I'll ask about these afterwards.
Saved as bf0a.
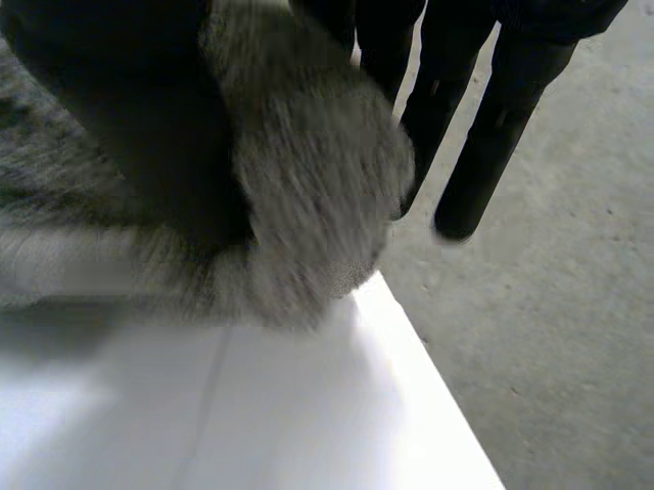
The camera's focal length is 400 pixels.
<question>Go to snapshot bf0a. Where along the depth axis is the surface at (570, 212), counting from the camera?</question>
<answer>~51.3 cm.</answer>
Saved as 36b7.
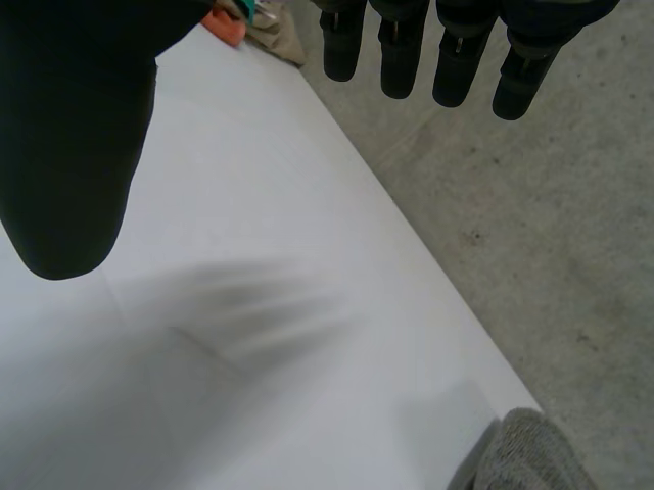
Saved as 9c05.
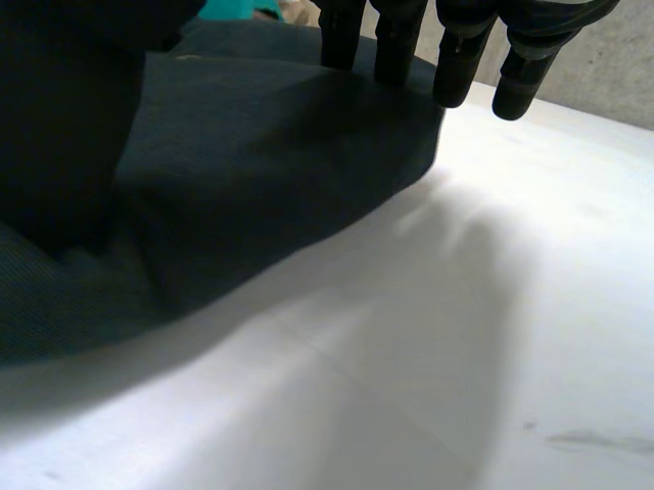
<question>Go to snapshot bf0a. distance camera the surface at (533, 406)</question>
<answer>~59.7 cm.</answer>
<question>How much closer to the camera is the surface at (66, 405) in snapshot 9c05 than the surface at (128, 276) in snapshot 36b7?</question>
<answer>12.5 cm.</answer>
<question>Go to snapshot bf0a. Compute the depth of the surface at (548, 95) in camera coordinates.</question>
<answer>~46.8 cm.</answer>
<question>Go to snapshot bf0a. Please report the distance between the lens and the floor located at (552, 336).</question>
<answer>~56.4 cm.</answer>
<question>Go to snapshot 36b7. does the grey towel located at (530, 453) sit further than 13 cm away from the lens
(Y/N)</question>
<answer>Y.</answer>
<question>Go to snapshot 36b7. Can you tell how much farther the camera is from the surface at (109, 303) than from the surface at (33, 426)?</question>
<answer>~5.2 cm.</answer>
